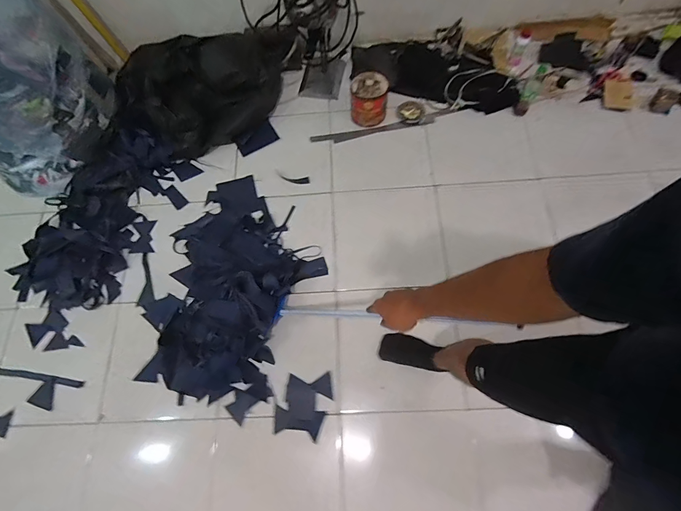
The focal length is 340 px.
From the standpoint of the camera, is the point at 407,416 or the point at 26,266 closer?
the point at 407,416

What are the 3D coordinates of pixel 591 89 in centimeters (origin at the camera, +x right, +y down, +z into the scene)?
(106.3, -70.4, 145.0)

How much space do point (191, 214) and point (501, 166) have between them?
1262 mm

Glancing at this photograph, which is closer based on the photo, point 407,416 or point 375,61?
point 407,416

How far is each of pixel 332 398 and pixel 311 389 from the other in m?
0.072

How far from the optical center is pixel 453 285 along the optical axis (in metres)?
0.498

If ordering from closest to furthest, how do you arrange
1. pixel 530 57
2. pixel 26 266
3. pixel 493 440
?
pixel 493 440, pixel 26 266, pixel 530 57

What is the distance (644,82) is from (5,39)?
233.7 cm

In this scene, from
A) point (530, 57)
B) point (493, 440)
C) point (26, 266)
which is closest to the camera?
point (493, 440)

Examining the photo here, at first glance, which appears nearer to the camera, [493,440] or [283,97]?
[493,440]

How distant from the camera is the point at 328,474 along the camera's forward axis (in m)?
1.042

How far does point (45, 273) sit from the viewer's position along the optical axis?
4.124ft

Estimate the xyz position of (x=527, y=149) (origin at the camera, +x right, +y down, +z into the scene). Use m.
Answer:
(0.776, -0.440, 1.420)

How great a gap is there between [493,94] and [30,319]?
6.511 ft

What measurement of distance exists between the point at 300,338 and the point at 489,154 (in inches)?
41.89

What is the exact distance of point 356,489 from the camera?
1.034 metres

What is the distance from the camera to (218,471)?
1058 mm

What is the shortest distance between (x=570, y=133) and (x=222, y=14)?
4.912ft

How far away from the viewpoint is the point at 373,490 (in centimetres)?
103.6

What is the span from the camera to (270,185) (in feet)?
4.482

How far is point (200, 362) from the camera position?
3.720 feet

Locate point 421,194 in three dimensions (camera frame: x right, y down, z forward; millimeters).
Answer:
(319, -240, 1342)

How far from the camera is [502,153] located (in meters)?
1.422
